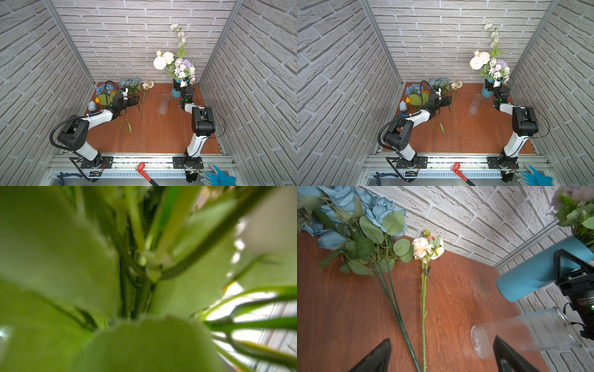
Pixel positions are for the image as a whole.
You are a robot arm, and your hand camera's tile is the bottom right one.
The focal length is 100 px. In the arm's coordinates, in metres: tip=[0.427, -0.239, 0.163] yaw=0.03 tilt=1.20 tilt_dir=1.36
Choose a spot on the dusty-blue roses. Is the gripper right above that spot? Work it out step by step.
Dusty-blue roses: at (345, 199)
Spot straight below the gripper: (399, 358)
Offset right in the image ≈ -0.154 m
Offset up in the image ≈ 0.177 m
Image right, in the arm's axes = (cos(yaw), sin(yaw)) = (cos(0.03), sin(0.03)) = (1.000, 0.030)
Image up, in the arm's axes = (-sin(yaw), cos(yaw)) = (-0.030, 1.000)
Move = offset right * image right + offset up * image up = -0.154 * (1.000, 0.030) + 0.177 * (-0.030, 1.000) = (-0.159, 0.172) m
New position = tip + move = (0.427, -0.239) + (-0.159, 0.172) = (0.268, -0.067) m
Distance to move = sqrt((-0.159)^2 + 0.172^2) = 0.234 m
Lined up (within 0.02 m)? 0.234 >= 0.02, so no
